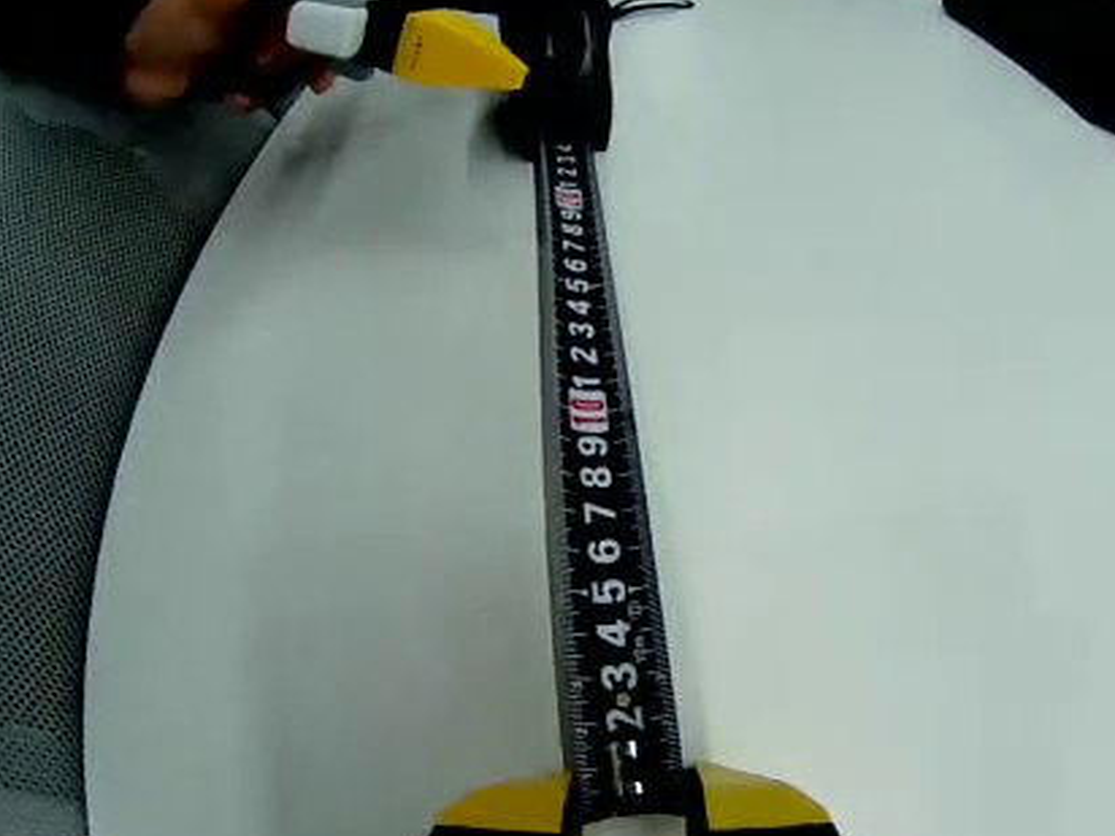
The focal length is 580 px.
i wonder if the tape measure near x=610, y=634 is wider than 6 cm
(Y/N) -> N
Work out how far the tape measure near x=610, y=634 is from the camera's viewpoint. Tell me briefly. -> About 12.6 cm from the camera.
